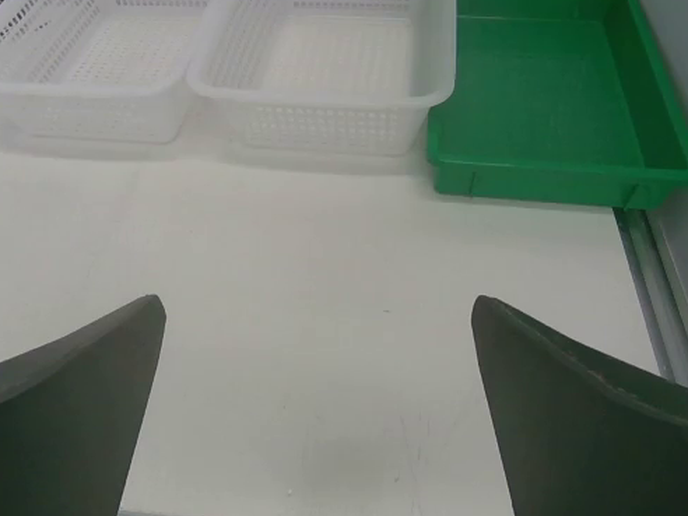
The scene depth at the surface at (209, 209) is 0.59 meters.
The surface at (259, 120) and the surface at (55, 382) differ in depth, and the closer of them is the surface at (55, 382).
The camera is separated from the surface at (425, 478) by 0.42 meters.
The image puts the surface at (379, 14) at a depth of 0.80 meters.
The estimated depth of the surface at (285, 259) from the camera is 0.55 meters.
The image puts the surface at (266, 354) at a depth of 0.48 meters.
